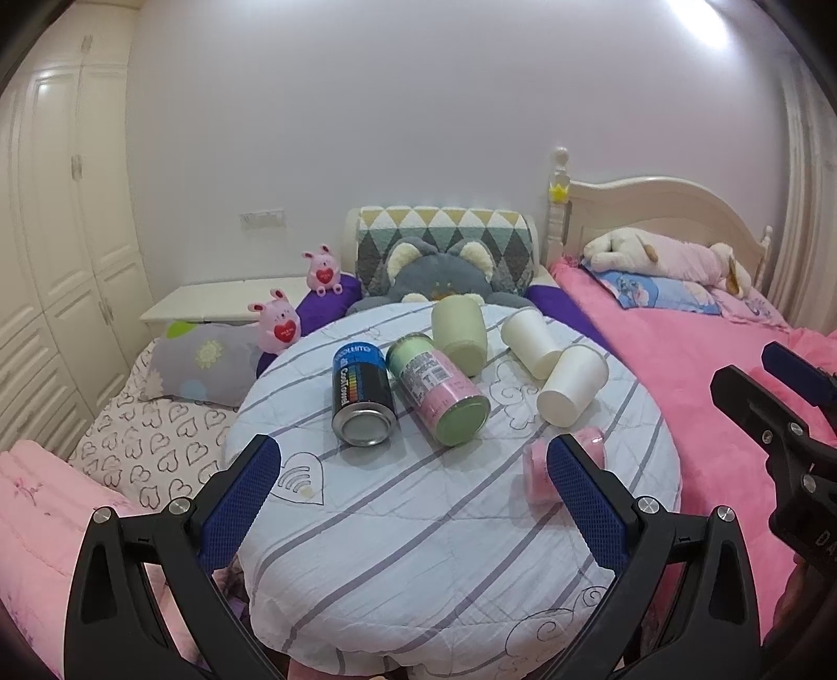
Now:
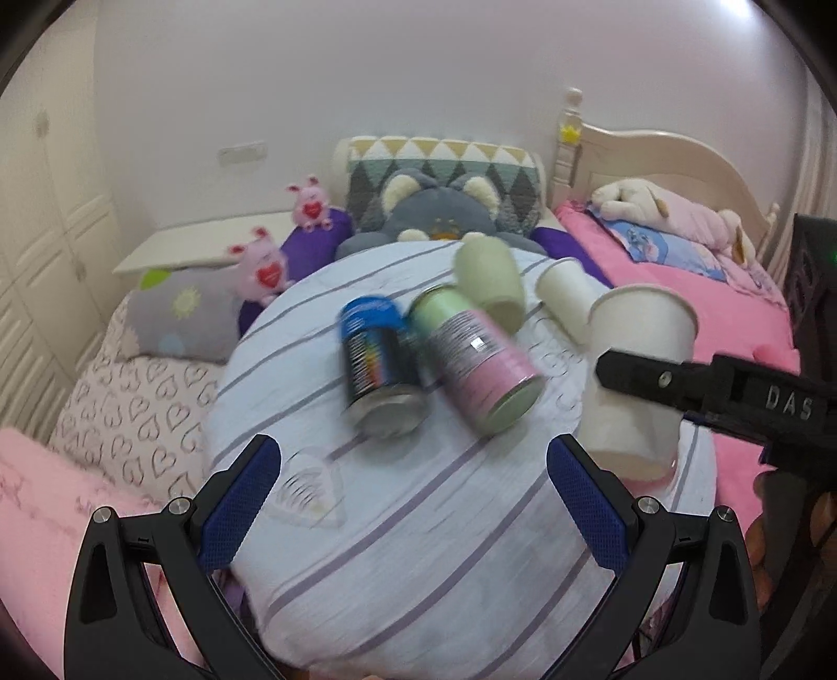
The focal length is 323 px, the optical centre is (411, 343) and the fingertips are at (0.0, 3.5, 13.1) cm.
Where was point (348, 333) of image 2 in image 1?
[338, 368]
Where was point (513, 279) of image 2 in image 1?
[477, 327]
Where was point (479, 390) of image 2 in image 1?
[431, 409]
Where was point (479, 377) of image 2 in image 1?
[430, 399]
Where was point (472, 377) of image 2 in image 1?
[426, 399]
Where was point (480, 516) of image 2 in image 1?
[434, 503]
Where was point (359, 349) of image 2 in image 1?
[344, 379]
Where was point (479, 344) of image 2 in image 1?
[433, 375]
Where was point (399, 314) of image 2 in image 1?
[381, 356]
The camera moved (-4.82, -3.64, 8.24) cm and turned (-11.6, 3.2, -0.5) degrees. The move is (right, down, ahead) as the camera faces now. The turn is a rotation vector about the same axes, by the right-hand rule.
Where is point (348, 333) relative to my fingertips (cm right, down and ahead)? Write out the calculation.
Match in image 1: (338, 368)
Lens distortion: small
Corrected for the turn = (338, 368) rotated by (11.6, -3.2, 0.5) degrees = (318, 301)
Disparity in y = 301 - 333 = -32 px
Pixels from centre = 301 - 343 = -42 px
Depth = (focal length * move down - pixels from centre * move ahead) / disparity = (323 * (-3.64) - (-42) * 8.24) / (-32) = (-1175.72 - (-346.08)) / (-32) = -829.64 / (-32) = 25.9 cm
Right of the camera = (x - centre x) * depth / focal length = (348 - 411) * 25.9 / 323 = -5.1 cm
Down from the camera = (y - centre y) * depth / focal length = (333 - 343) * 25.9 / 323 = -0.8 cm
From the fingertips = (right, down, depth) - fingertips = (-5.1, -0.8, 25.9) - (0.0, 3.5, 13.1) = (-5.1, -4.3, 12.8) cm
Between the fingers? no
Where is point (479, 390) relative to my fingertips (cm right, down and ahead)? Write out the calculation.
Match in image 1: (431, 409)
Lens distortion: small
Corrected for the turn = (431, 409) rotated by (11.6, -3.2, 0.5) degrees = (412, 343)
Disparity in x = 412 - 479 = -67 px
Pixels from centre = 412 - 411 = 1 px
Depth = (focal length * move right - pixels from centre * move ahead) / disparity = (323 * (-4.82) - 1 * 8.24) / (-67) = (-1556.86 - 8.24) / (-67) = -1565.1 / (-67) = 23.4 cm
Right of the camera ~ 5.1 cm
Down from the camera ~ 3.5 cm
From the fingertips = (right, down, depth) - fingertips = (5.1, 3.5, 23.4) - (0.0, 3.5, 13.1) = (5.1, 0.0, 10.3) cm
Between the fingers? no
